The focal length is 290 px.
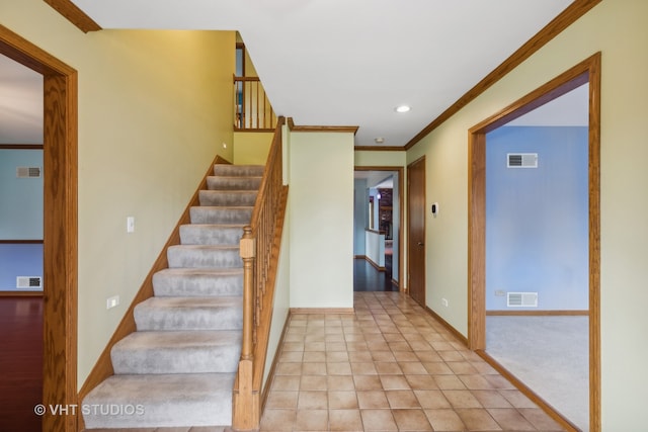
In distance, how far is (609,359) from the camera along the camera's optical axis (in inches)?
59.9

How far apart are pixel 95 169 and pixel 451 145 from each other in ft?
11.3

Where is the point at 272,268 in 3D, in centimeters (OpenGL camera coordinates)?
(-48, -50, -275)

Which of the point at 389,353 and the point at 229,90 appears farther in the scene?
the point at 229,90

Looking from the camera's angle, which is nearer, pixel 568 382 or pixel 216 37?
pixel 568 382

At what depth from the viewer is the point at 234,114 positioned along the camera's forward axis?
5320 millimetres

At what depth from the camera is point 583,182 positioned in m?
4.03

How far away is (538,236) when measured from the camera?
4031 millimetres

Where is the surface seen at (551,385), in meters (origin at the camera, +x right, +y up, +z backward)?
(1.79, -1.34, -2.29)

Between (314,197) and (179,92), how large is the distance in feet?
6.74

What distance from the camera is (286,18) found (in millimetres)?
1792

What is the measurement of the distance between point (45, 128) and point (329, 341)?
2.93 m

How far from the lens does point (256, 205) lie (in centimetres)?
216

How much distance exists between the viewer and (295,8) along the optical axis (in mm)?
1702

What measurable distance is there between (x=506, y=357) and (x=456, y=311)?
62 centimetres

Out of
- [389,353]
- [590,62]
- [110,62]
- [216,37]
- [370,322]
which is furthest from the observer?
[216,37]

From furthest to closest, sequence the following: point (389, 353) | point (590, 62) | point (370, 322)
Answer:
point (370, 322), point (389, 353), point (590, 62)

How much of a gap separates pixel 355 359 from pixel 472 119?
2636 mm

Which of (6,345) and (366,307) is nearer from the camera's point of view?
(6,345)

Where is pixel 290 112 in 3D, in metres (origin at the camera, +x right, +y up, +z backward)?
(-0.41, 1.25, -3.51)

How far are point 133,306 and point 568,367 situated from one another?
3778 millimetres

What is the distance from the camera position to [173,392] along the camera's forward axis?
1902mm

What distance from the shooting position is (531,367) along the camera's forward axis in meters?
2.59
